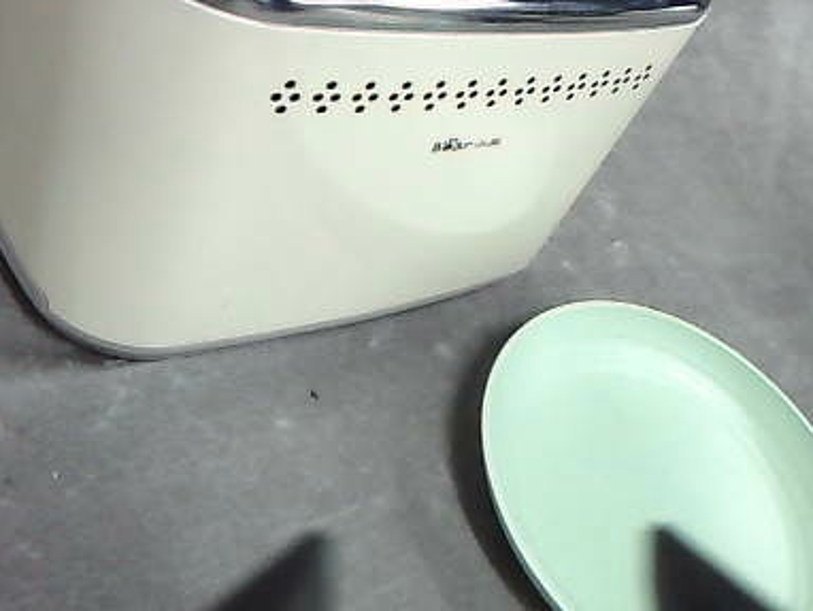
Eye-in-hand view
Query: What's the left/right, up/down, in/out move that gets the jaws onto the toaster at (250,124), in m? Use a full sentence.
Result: Seen from the gripper's frame, the fingertips reach the toaster by moving 0.071 m left, 0.027 m up and 0.178 m forward.
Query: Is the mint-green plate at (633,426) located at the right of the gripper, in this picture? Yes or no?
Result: Yes
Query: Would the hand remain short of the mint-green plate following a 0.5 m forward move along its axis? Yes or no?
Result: No
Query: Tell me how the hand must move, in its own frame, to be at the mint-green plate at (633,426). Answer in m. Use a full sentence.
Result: The hand-frame displacement from the fingertips to the mint-green plate at (633,426) is 0.069 m right, 0.144 m down and 0.323 m forward.
